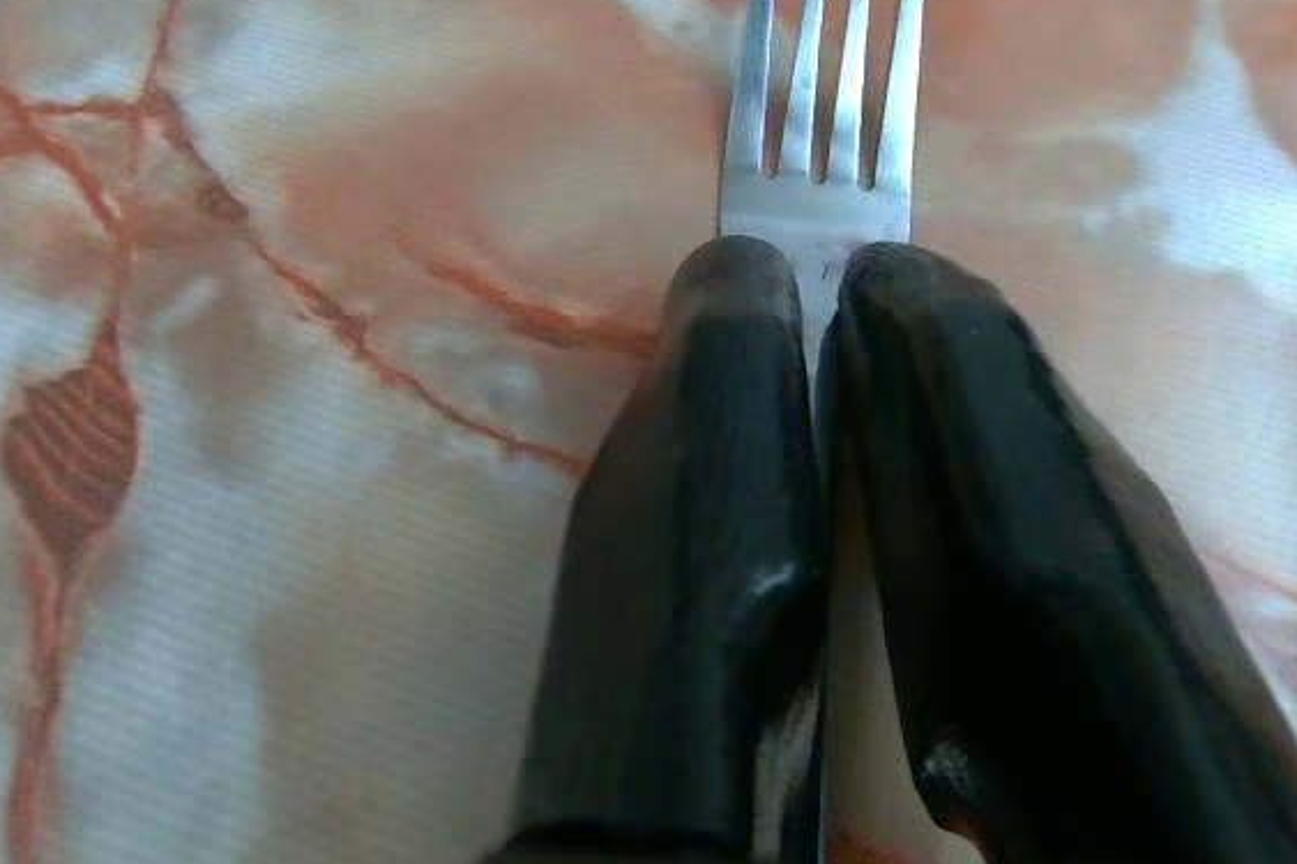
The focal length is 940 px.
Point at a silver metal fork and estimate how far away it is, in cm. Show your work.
Pixel: (828, 201)
Edges: (727, 135), (914, 145)
Size in pixels = sqrt((914 - 727)**2 + (145 - 135)**2) = 187 px
Actual size ~ 2.5 cm
Distance from the camera = focal length * actual size / size in pixels = 940 * 2.5 / 187 = 12.6 cm
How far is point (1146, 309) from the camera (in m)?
0.11
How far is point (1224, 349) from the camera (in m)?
0.11
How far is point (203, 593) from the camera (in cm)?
9.3
